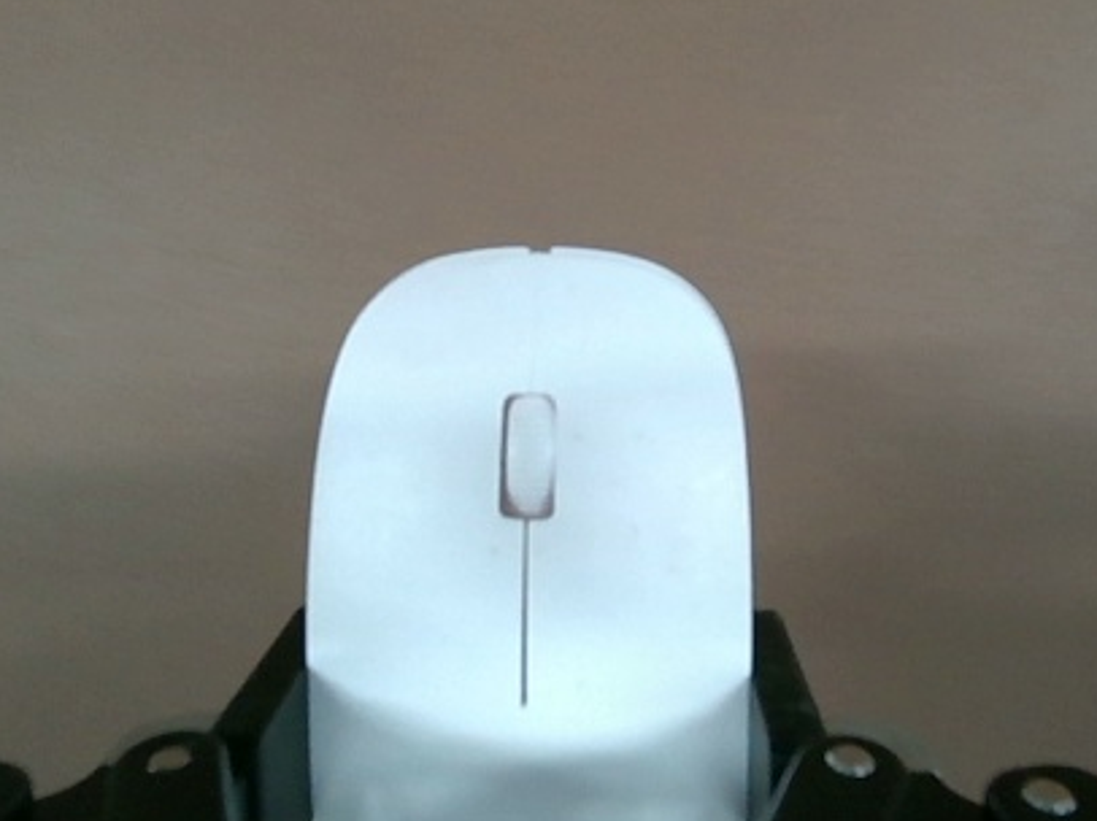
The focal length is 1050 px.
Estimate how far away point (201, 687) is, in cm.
26.9
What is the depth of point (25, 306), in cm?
27.7
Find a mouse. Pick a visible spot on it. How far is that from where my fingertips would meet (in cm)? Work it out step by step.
Where the fingertips would meet: at (537, 699), depth ≈ 16.4 cm
Mouse: at (530, 533), depth ≈ 12.7 cm
Forward = object depth − fingertip depth = 12.7 − 16.4 = -3.7 cm
Right of the fingertips ≈ 0.2 cm
Down from the fingertips ≈ -3.4 cm
Distance = √(forward² + right² + down²) = √((-3.7)² + 0.2² + (-3.4)²) = 5.0 cm
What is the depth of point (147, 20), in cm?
27.9
